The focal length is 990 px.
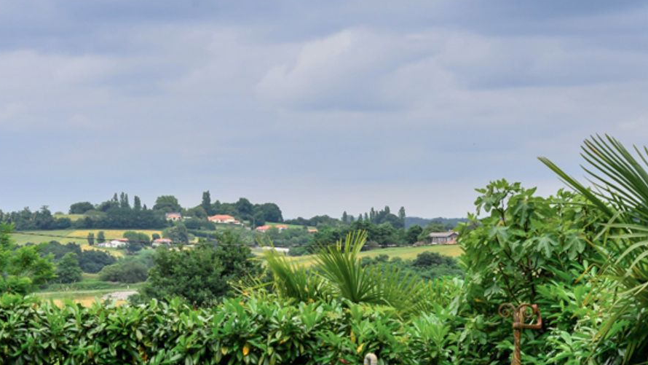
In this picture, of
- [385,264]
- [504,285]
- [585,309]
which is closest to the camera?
[585,309]

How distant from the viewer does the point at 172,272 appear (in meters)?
36.2

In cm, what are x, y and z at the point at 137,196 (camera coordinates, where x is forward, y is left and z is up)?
(6042, 1146, -85)

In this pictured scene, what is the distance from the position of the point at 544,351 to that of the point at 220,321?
7.93ft

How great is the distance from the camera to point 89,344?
25.7ft

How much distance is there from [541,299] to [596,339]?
4.83ft

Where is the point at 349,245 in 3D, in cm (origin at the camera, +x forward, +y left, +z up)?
(916, -22, -58)

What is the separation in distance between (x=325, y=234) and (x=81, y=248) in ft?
144

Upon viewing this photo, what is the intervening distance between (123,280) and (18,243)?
11.4 m

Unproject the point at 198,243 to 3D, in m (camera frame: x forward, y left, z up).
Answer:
(38.51, 4.92, -2.39)

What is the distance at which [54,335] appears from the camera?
7885mm

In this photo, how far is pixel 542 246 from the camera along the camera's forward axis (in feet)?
23.4

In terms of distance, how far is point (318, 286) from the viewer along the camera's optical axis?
9063mm

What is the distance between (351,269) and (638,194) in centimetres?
379

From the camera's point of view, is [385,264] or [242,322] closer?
[242,322]

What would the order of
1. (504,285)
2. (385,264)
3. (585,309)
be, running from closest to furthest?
(585,309) < (504,285) < (385,264)

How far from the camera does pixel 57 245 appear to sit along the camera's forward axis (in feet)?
159

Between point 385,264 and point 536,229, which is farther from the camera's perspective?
point 385,264

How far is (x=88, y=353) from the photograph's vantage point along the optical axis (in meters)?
7.78

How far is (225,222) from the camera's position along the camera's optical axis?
43.3m

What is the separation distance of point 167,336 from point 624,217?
3.70m

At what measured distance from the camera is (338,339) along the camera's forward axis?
7.49m
